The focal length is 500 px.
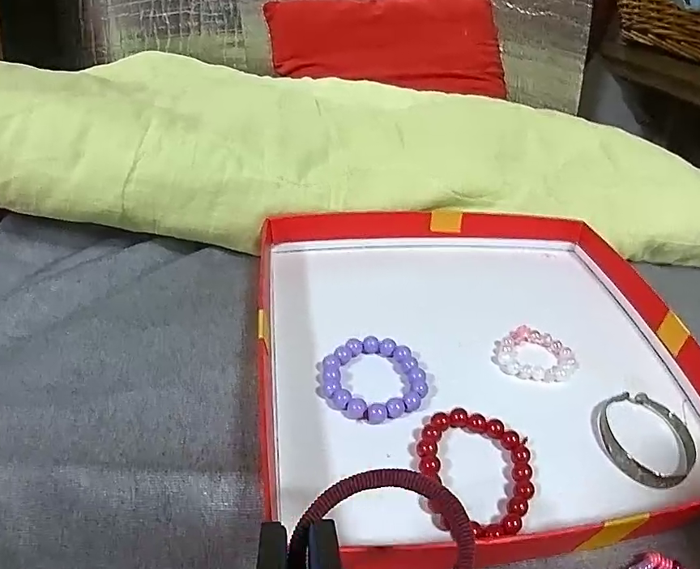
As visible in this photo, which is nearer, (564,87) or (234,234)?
(234,234)

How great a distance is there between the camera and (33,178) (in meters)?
0.311

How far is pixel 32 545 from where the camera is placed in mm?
155

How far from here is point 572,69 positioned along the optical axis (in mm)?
883

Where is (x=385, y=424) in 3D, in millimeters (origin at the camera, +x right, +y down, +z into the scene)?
(17, 65, 225)

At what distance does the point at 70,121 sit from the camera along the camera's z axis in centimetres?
31.7

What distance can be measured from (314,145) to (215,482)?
0.277 metres

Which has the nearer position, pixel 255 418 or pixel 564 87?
pixel 255 418

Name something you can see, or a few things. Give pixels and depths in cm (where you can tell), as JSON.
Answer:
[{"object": "folded green cloth", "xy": [258, 151], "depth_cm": 36.0}, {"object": "purple bead bracelet", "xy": [375, 380]}, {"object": "pink-white bead bracelet", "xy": [535, 356]}, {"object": "red bead bracelet", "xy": [476, 472]}, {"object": "red box", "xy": [687, 346], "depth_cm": 26.9}, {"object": "dark red hair tie", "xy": [456, 532]}]

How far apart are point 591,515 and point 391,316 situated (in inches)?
6.40

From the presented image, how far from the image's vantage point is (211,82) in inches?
20.27

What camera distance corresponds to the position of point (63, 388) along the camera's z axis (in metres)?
0.238

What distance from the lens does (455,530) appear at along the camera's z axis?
113 mm

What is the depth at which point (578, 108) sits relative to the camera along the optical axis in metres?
0.927

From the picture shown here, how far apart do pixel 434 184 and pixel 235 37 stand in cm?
66.2

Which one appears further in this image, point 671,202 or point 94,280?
point 671,202

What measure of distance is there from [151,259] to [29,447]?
0.605 feet

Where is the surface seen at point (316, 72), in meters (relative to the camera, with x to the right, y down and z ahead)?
(-0.047, -0.376, 0.818)
